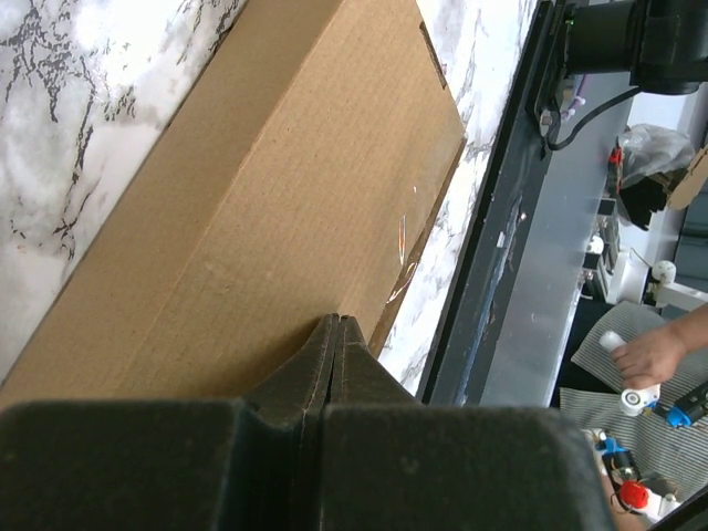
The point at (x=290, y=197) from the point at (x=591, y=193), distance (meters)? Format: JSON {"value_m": 0.758}
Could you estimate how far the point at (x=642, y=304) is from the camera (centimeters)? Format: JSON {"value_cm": 101.0}
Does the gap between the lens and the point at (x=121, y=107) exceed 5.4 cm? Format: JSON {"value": true}
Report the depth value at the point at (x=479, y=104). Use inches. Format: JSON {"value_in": 12.9}
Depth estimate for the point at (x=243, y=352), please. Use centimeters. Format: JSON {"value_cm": 11.9}
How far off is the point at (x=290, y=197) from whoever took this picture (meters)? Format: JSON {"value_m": 0.122}
